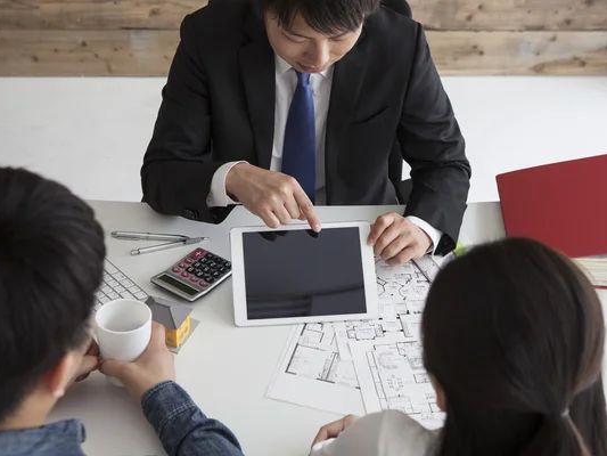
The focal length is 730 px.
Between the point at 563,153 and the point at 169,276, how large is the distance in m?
2.13

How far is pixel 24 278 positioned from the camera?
2.38ft

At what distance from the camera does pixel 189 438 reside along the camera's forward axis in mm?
1013

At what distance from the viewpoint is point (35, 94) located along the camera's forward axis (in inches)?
120

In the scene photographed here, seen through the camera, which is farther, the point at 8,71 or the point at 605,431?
the point at 8,71

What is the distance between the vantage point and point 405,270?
1.37m

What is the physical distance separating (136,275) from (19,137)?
1.79 metres

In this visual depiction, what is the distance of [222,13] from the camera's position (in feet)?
5.03

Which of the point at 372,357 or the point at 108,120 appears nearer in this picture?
the point at 372,357

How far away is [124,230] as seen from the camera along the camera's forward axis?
4.64ft

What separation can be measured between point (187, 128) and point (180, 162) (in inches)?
3.3

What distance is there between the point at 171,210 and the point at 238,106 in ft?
0.94

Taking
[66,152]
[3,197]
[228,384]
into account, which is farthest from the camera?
[66,152]

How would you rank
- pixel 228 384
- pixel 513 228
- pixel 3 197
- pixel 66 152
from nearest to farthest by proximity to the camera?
pixel 3 197, pixel 228 384, pixel 513 228, pixel 66 152

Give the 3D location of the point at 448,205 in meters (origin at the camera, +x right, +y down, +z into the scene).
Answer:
(0.29, -0.04, 1.47)

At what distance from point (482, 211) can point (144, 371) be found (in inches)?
31.0

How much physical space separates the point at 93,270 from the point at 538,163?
2413 mm

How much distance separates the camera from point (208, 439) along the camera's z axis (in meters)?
1.01

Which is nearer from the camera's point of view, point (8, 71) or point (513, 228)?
point (513, 228)

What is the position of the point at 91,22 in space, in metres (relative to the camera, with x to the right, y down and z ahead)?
(-0.87, -0.85, 3.01)

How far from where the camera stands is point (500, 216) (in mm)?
1512

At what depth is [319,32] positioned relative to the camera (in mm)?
1272

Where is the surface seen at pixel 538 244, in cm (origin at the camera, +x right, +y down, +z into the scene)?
(26, 2, 81)
